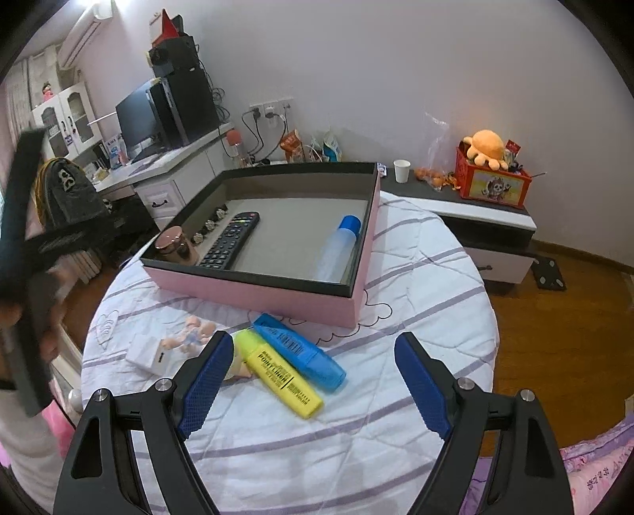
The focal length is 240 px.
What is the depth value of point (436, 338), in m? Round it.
The camera is 0.19 m from point (436, 338).
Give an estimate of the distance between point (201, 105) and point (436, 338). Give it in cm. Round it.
About 128 cm, straight-line.
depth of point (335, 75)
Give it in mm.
Maybe 814 mm.
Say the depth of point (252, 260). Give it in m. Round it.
0.30 m.
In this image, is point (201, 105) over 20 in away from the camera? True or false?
True.
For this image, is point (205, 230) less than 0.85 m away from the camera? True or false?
True.
